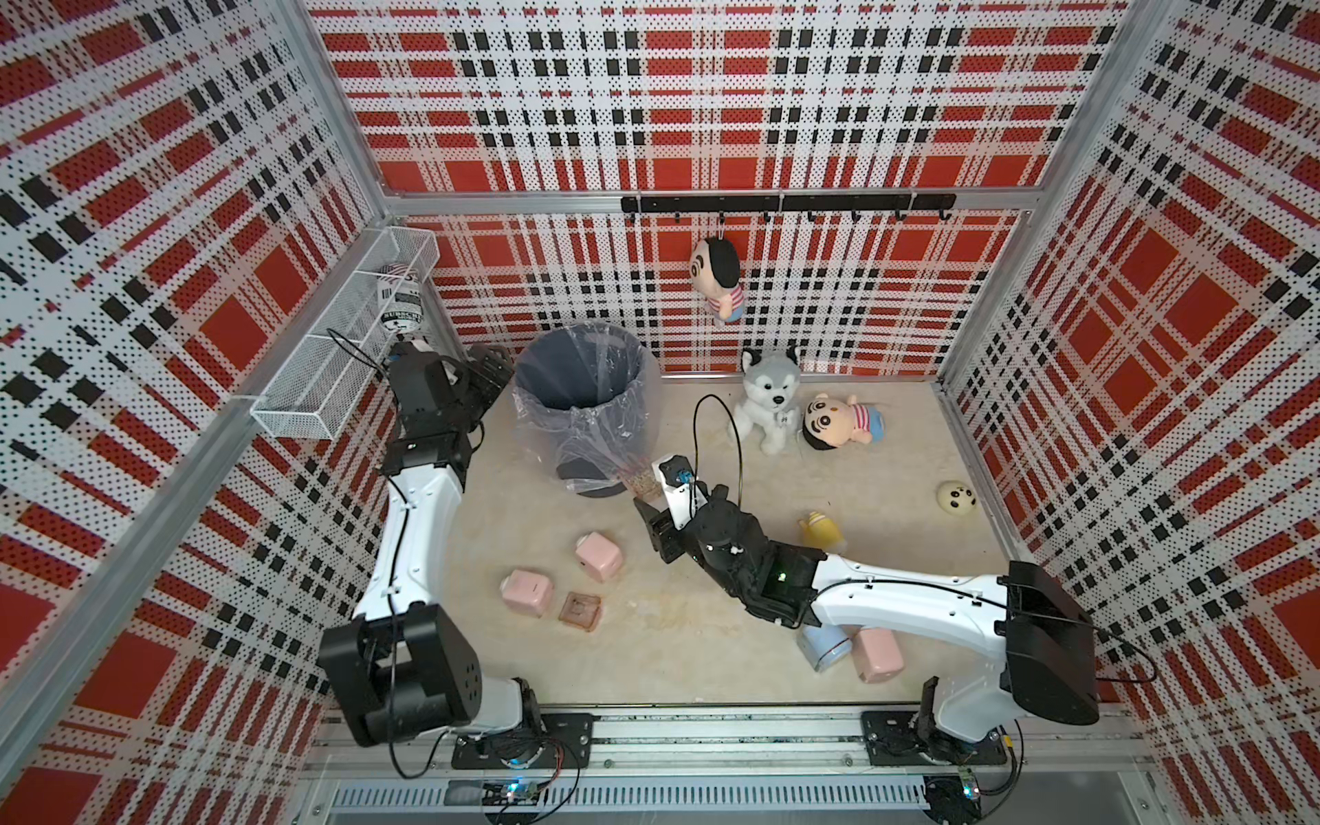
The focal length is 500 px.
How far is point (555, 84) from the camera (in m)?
0.784
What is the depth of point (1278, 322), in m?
0.572
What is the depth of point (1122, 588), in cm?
78.5
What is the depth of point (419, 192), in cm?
90.3
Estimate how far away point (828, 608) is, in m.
0.524
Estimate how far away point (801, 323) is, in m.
1.186
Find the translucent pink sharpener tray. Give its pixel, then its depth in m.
(579, 610), 0.883 m
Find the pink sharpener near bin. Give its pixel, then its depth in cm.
(597, 555), 87.3 cm
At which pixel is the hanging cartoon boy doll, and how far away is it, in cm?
(716, 266), 92.6 cm
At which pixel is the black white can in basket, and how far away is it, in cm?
(399, 293), 79.6 cm
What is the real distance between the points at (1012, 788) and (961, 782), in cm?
8.4
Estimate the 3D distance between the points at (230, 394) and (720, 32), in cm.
82.0
